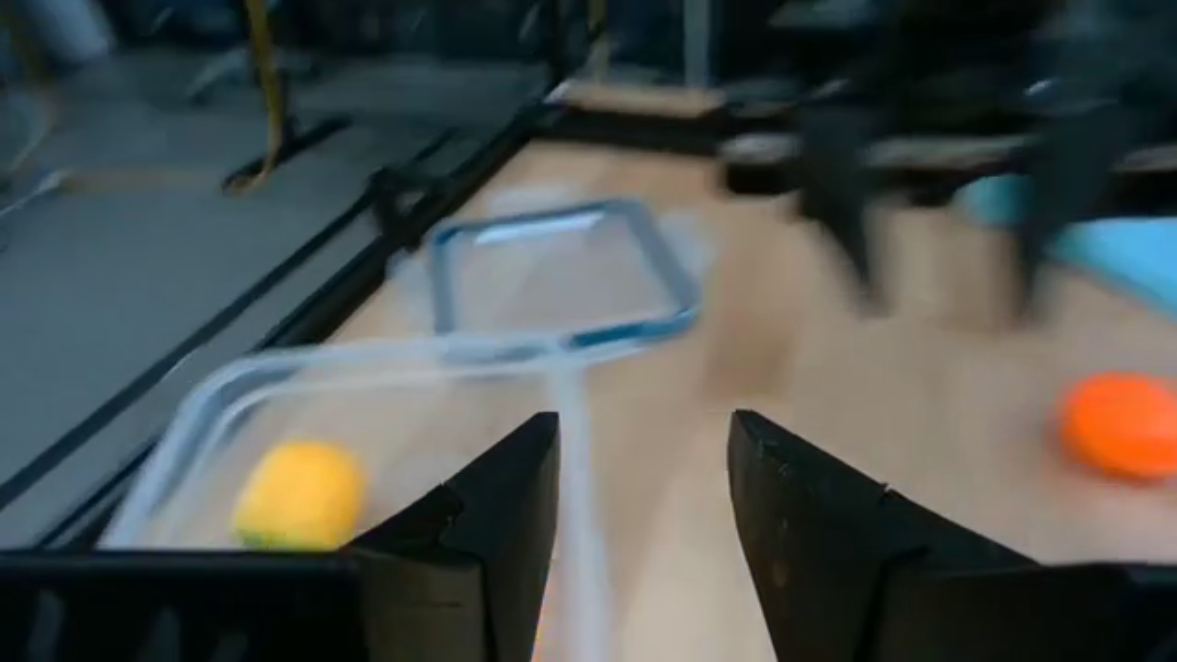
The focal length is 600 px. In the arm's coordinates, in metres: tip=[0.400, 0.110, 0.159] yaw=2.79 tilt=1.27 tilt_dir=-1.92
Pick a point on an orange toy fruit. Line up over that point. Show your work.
Orange toy fruit: pixel (1122, 405)
Spot straight below the gripper: below the image
Error right in the image ≈ 0.238 m
Error up in the image ≈ 0.129 m
Image right, in the arm's axes = (cos(yaw), sin(yaw)) = (cos(2.79), sin(2.79)) = (-0.939, 0.344)
Image up, in the arm's axes = (-sin(yaw), cos(yaw)) = (-0.344, -0.939)
Move = error right · image right + error up · image up = 0.238 · (-0.939, 0.344) + 0.129 · (-0.344, -0.939) = (-0.268, -0.039) m
New position = tip + move = (0.400, 0.110) + (-0.268, -0.039) = (0.132, 0.071) m
Distance to move = √((-0.268)² + (-0.039)²) = 0.271 m
Lined up already (within 0.02 m)? 0.271 ≥ 0.02, so no
